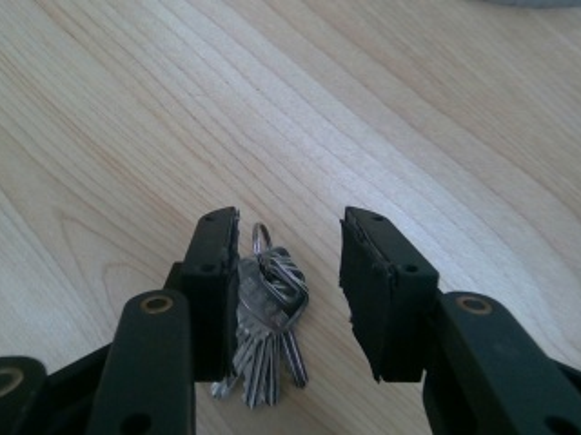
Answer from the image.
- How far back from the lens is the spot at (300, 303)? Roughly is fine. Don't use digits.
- fourteen centimetres
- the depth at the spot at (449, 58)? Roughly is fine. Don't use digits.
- sixteen centimetres
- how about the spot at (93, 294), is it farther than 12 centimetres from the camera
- yep
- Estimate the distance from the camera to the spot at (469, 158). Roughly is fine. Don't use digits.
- fifteen centimetres
